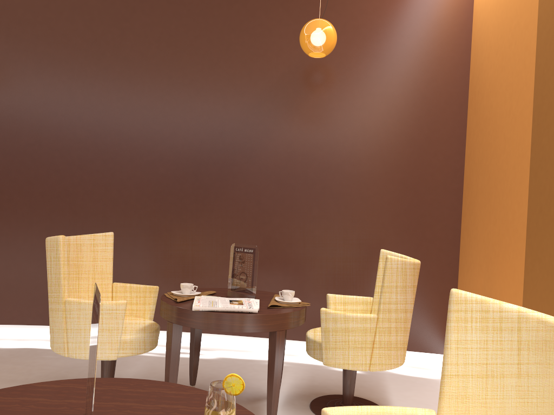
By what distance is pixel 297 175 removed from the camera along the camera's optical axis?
4.35 m

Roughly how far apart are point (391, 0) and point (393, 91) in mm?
828

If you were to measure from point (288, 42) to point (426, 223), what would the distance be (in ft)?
6.76

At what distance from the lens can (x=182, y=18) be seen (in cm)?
441

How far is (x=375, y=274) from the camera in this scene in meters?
4.25

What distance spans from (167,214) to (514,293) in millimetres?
2888

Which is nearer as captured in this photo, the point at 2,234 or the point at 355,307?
the point at 355,307

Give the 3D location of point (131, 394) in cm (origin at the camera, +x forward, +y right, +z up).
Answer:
(131, -40, -51)

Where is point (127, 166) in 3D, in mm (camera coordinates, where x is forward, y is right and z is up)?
(4360, -1359, 371)

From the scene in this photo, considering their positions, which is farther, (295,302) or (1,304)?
(1,304)

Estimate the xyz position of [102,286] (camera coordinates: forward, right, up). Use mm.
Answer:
(3210, -1167, -530)

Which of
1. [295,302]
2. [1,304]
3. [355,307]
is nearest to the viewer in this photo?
[295,302]

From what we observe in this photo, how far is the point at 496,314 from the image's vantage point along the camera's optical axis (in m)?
1.28

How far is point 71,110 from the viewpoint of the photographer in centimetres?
431

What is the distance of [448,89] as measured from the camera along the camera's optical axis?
422cm

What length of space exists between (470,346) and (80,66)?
4.14m

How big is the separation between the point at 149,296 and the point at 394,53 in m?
2.95

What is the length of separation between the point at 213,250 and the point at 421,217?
188 centimetres

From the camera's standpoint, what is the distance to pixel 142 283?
435 cm

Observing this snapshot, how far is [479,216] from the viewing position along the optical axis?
143 inches

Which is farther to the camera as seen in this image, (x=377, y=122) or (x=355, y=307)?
(x=377, y=122)

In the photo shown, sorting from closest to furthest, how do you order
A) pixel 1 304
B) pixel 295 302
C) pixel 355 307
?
pixel 295 302, pixel 355 307, pixel 1 304

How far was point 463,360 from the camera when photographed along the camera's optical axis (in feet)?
4.30
